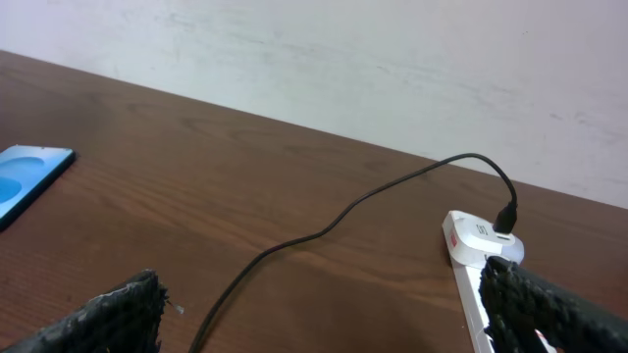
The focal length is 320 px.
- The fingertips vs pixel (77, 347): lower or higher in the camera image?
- higher
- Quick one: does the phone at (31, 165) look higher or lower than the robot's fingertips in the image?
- higher
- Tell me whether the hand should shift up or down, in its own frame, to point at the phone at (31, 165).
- down
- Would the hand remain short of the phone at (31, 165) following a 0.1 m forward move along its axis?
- yes
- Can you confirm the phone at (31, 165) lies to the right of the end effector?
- no
